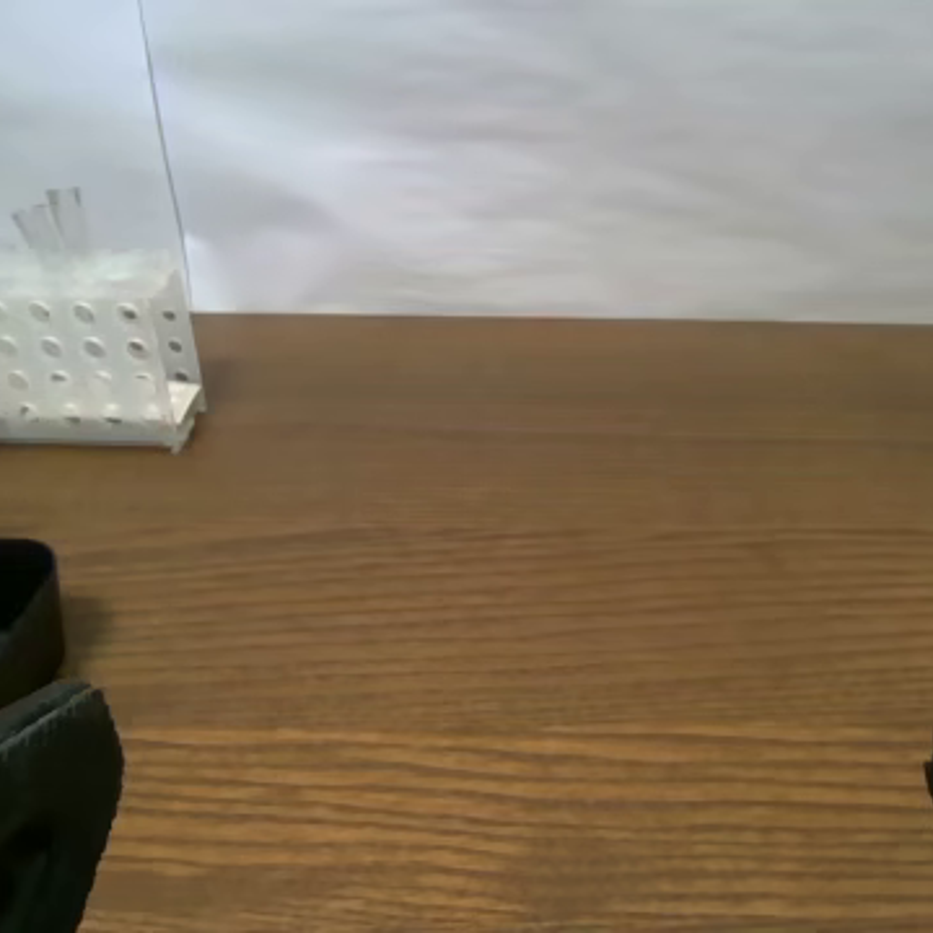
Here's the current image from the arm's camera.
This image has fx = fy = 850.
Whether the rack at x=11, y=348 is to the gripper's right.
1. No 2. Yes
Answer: 1
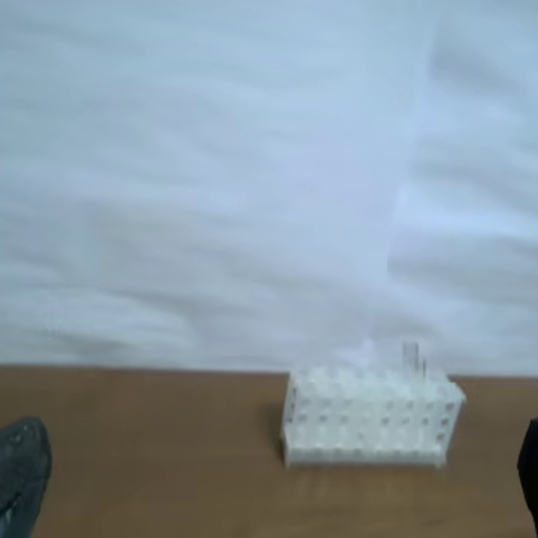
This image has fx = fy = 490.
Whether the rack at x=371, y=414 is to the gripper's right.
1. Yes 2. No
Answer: 1
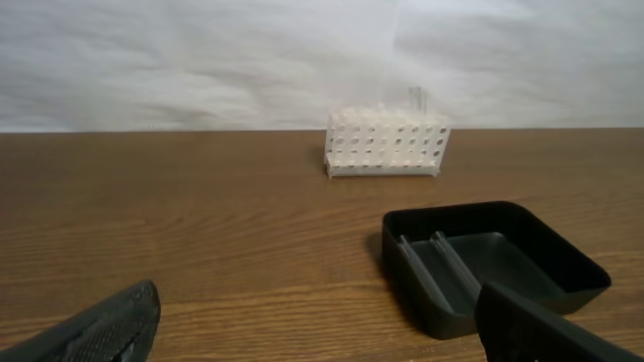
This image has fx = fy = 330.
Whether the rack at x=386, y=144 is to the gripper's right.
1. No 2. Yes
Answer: 2
